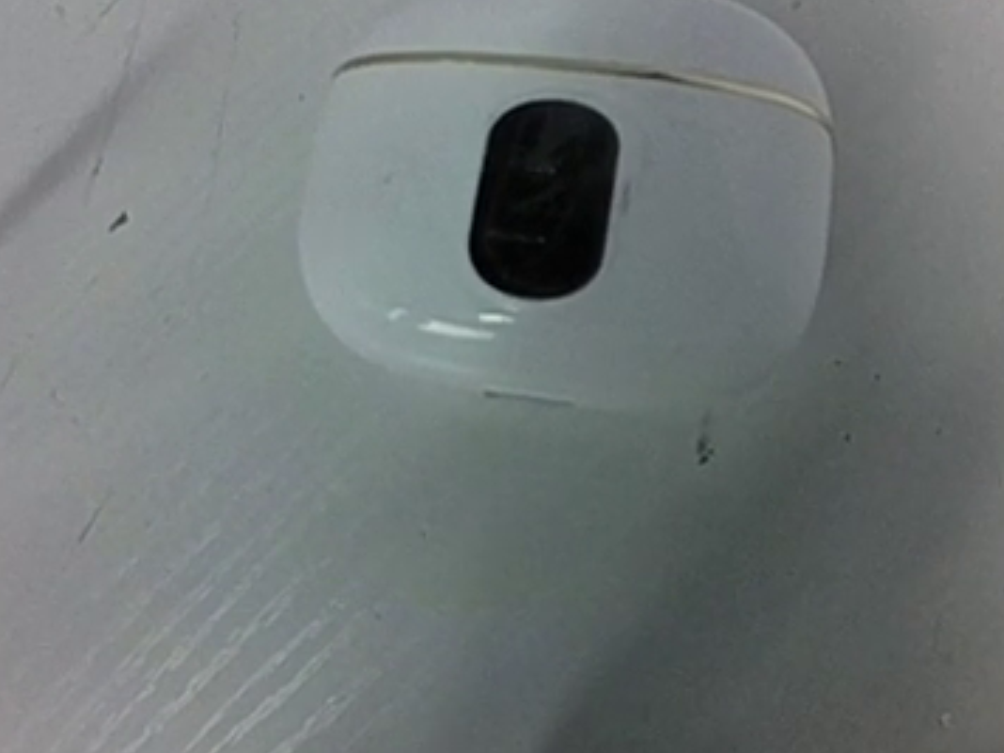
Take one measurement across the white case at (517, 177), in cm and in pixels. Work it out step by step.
Real size ≈ 5.1 cm
Edges: (317, 150), (826, 221)
Size in pixels = √((826 − 317)² + (221 − 150)²) = 514 px
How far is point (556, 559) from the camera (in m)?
0.104
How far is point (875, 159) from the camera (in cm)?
11.1
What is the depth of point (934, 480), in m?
0.105
